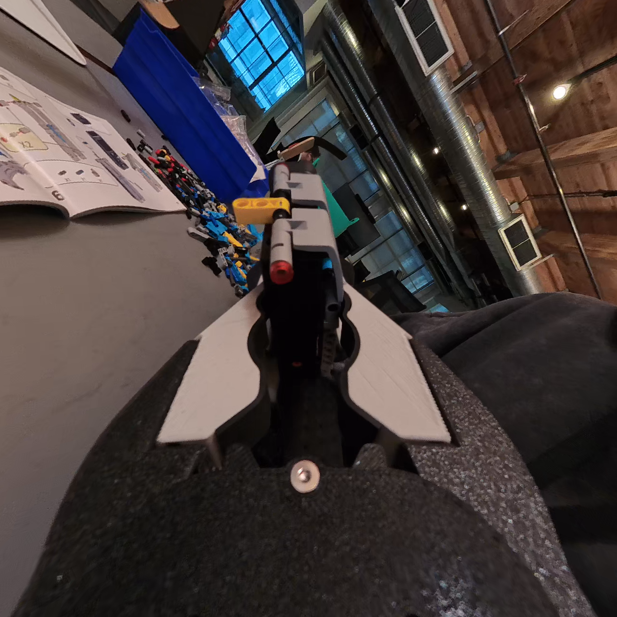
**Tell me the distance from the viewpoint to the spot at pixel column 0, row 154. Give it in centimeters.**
Approximately 14.9 centimeters

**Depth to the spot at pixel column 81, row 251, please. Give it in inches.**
Approximately 7.1 inches

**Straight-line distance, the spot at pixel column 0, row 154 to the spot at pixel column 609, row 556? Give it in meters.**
Approximately 0.458 meters

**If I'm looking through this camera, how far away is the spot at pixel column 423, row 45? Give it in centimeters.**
Approximately 270.1 centimeters

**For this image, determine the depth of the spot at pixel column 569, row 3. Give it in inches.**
Approximately 84.5 inches

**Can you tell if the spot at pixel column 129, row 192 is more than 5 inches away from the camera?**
Yes

